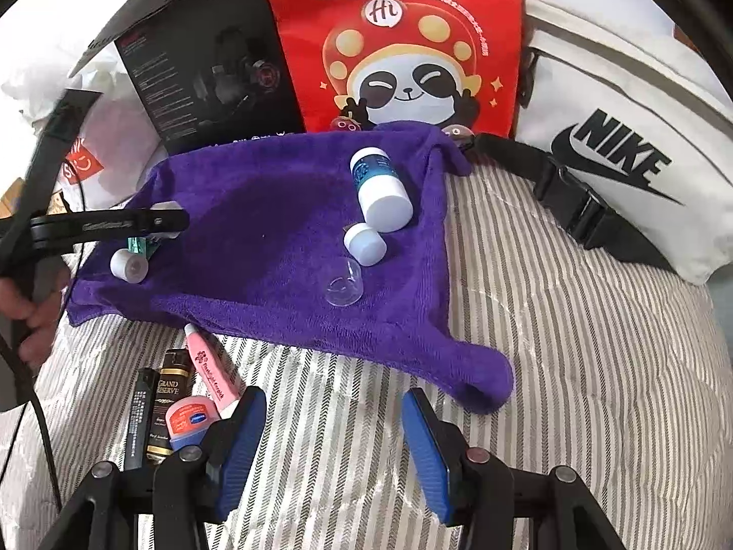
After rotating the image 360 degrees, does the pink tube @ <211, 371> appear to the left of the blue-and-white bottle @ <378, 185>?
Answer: yes
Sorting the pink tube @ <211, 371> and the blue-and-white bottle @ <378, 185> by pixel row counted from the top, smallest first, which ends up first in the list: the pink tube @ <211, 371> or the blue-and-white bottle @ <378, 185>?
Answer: the blue-and-white bottle
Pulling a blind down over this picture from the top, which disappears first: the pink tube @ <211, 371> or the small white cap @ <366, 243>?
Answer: the small white cap
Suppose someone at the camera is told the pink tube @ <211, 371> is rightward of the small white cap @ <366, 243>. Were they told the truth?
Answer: no
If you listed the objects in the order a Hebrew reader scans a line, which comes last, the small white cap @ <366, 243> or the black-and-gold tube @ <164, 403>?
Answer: the black-and-gold tube
